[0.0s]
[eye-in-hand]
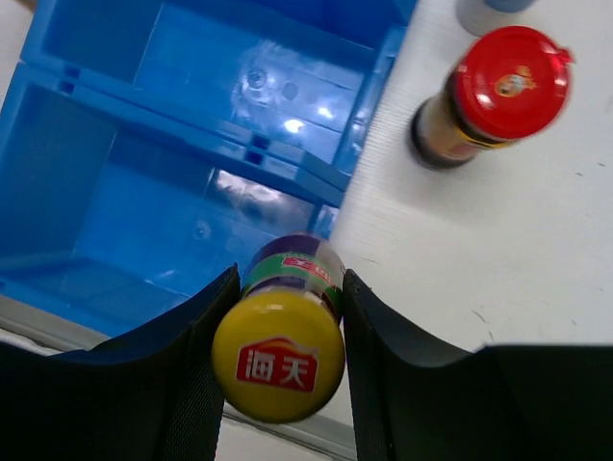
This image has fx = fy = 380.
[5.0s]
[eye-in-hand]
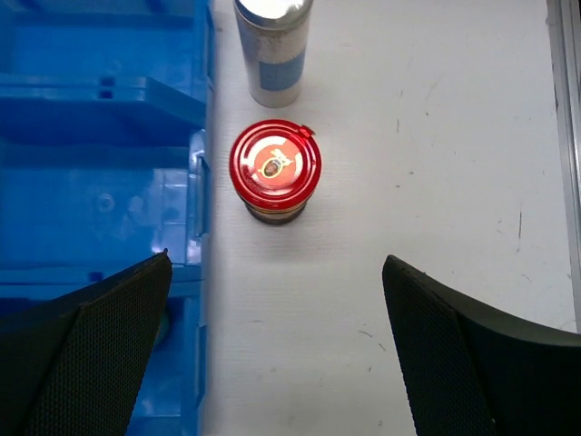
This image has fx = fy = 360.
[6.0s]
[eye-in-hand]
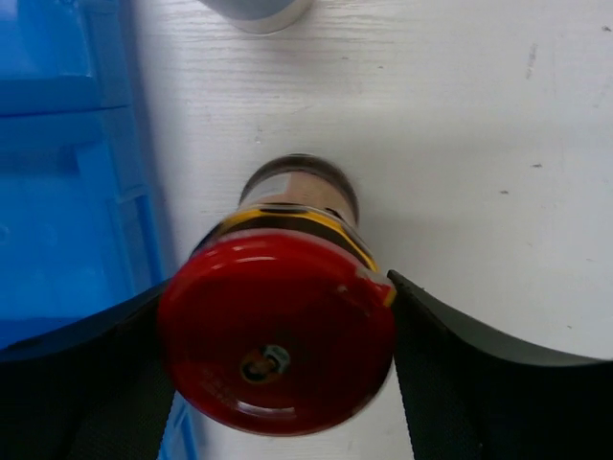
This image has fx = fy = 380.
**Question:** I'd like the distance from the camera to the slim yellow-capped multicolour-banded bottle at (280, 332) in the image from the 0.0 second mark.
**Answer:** The camera is 8.9 cm from the slim yellow-capped multicolour-banded bottle at (280, 332) in the image from the 0.0 second mark.

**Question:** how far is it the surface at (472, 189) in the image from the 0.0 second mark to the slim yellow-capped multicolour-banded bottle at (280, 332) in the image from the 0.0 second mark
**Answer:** Roughly 31.4 cm.

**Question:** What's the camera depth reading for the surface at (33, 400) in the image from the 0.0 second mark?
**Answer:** It's roughly 4.2 cm from the lens.

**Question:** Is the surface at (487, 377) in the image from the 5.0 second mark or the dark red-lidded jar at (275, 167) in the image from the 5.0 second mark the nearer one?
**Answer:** The surface at (487, 377) in the image from the 5.0 second mark is closer.

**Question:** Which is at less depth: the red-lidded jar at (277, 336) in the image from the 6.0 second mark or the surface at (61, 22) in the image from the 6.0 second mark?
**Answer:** The red-lidded jar at (277, 336) in the image from the 6.0 second mark is closest.

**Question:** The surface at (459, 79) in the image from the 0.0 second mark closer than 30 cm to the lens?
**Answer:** Yep.

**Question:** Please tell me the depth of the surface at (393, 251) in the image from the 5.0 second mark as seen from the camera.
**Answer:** The depth is 38.2 cm.

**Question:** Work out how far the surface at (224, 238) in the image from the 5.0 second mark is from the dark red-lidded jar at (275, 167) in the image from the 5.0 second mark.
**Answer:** Somewhere around 15.2 cm.

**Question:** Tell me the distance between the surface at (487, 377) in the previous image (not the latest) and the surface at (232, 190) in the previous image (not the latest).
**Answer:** 33.5 cm or so.

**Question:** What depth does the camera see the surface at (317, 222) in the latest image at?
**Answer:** Its depth is about 11.5 cm.

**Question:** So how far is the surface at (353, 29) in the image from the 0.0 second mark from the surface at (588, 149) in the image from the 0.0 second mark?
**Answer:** 24.5 cm

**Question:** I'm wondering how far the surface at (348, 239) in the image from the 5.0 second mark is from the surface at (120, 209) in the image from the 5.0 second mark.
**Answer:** That's roughly 24.4 cm.

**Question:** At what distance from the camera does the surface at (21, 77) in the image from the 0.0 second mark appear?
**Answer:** Depth: 25.1 cm.

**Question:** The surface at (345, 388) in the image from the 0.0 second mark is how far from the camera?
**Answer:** 35.8 cm from the camera.

